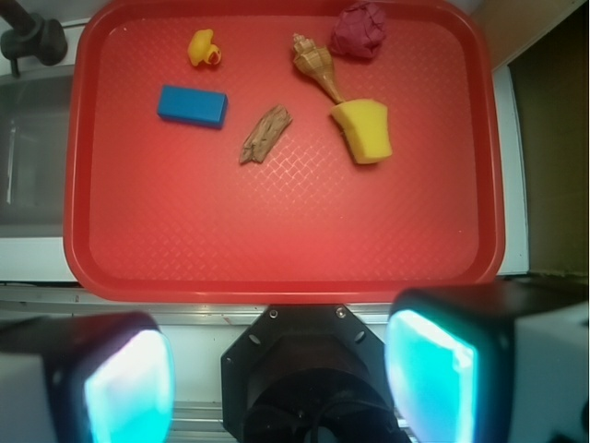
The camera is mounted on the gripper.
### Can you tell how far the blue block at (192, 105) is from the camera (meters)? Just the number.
0.276

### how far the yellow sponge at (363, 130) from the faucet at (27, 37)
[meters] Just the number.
0.340

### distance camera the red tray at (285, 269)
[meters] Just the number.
0.280

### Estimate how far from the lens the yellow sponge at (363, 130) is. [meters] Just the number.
0.259

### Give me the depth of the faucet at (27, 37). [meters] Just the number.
0.267

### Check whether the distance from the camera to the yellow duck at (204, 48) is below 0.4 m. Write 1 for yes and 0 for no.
1

